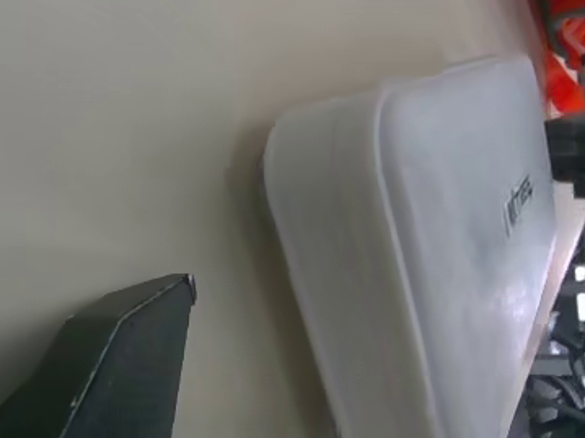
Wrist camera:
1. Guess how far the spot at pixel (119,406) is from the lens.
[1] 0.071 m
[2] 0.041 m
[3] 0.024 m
1
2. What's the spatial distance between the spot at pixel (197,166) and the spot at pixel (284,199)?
0.017 m.
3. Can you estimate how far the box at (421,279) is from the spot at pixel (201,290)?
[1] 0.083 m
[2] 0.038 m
2
